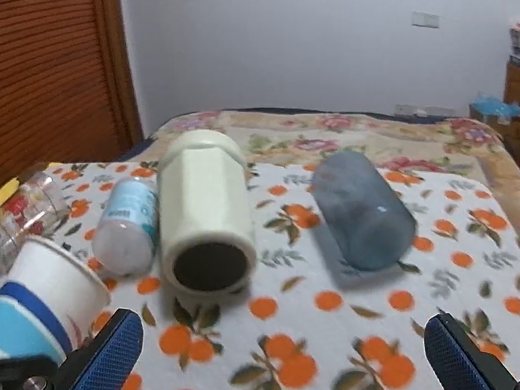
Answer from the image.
the depth move for the white paper cup to reach the light-blue label, relative to the camera, is farther
Compared with the white paper cup, the blue tumbler sits to the right in the photo.
In the image, the blue tumbler is, relative to the light-blue label, on the right.
The way the light-blue label must go, vertically in the frame, to land at the white paper cup is down.
toward the blue tumbler, the camera-relative depth direction for the white paper cup: farther
Sliding the white paper cup over to the blue tumbler would move it in the image in this vertical direction: up.
